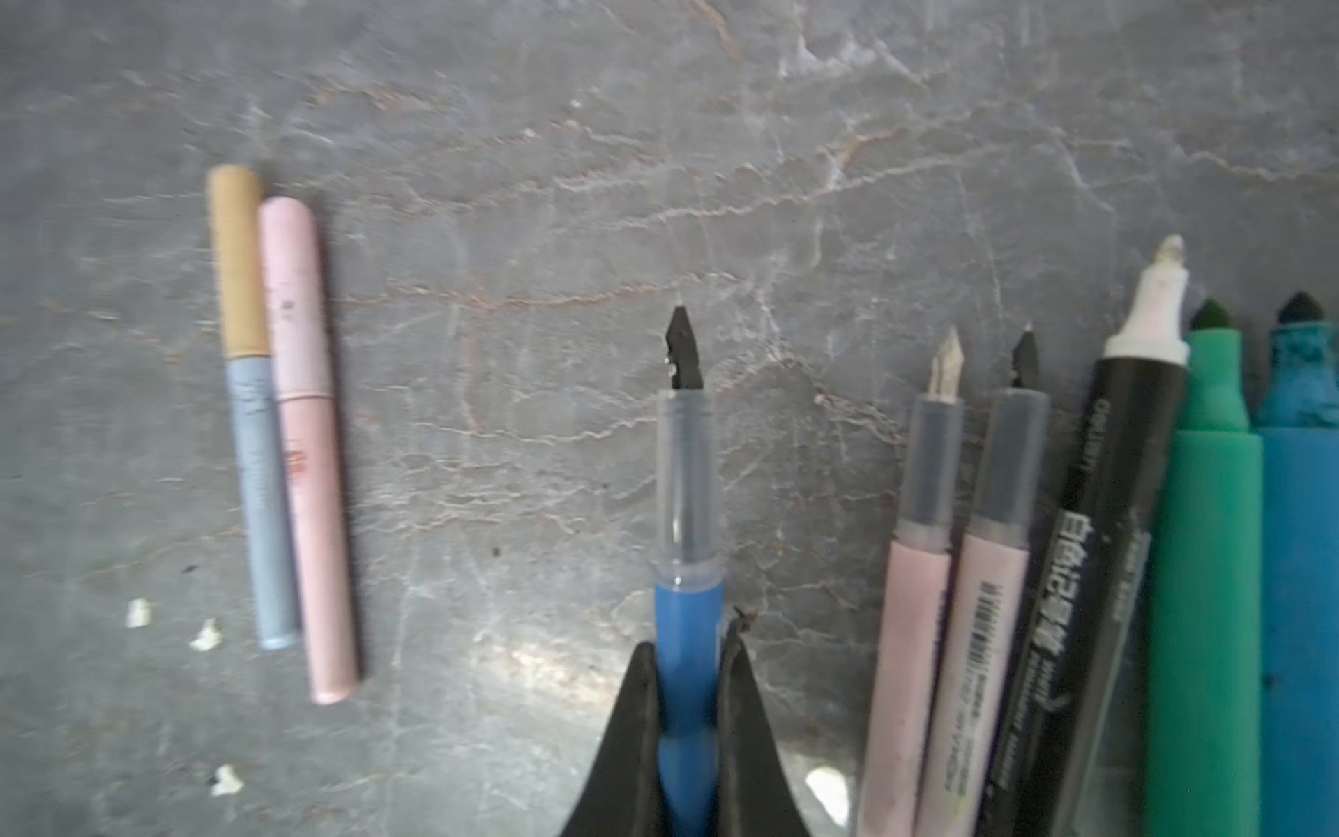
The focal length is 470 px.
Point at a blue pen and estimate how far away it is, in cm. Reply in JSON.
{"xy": [690, 594], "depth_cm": 8.8}
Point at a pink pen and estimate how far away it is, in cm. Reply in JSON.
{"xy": [304, 390], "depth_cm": 13.5}
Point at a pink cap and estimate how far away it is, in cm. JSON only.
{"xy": [290, 254], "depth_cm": 14.0}
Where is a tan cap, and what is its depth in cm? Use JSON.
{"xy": [234, 184], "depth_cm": 14.7}
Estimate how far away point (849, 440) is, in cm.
11.6
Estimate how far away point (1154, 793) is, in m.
0.094
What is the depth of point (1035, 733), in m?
0.094
